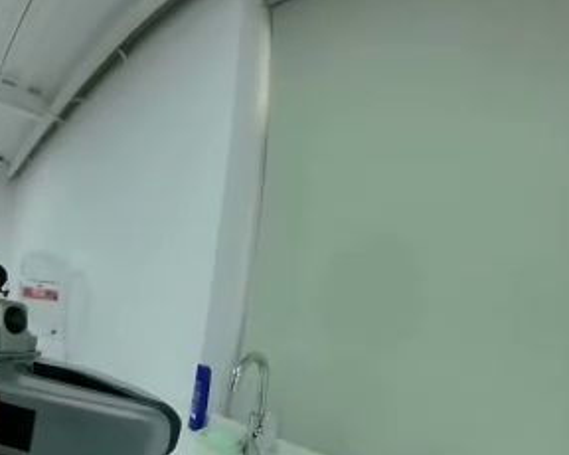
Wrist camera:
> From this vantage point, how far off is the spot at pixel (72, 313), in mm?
1267 mm.
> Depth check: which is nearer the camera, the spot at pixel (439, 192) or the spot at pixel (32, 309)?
The spot at pixel (439, 192).
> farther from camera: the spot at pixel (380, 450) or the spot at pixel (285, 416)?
The spot at pixel (285, 416).
